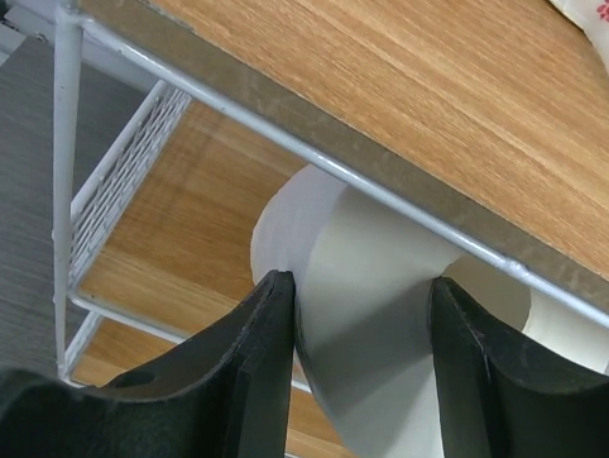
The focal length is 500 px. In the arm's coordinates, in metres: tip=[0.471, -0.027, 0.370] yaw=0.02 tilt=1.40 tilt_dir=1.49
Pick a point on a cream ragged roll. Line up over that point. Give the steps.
Cream ragged roll: at (364, 263)
Going straight down, the gripper lands at: (364, 286)
Offset right in the picture ≈ -0.009 m
Offset up in the picture ≈ -0.001 m
Picture right, in the arm's axes = (cos(yaw), sin(yaw)) = (cos(0.02), sin(0.02)) = (1.000, 0.020)
Picture up, in the arm's axes = (-sin(yaw), cos(yaw)) = (-0.020, 1.000)
Move = offset right * picture right + offset up * picture up = -0.009 * (1.000, 0.020) + (-0.001) * (-0.020, 1.000) = (-0.009, -0.001) m
Goal = tip + move = (0.471, -0.027) + (-0.009, -0.001) = (0.462, -0.028) m
Length of the move = sqrt((-0.009)^2 + (-0.001)^2) = 0.009 m
Lined up before the move (within 0.02 m)? 0.009 < 0.02, so yes
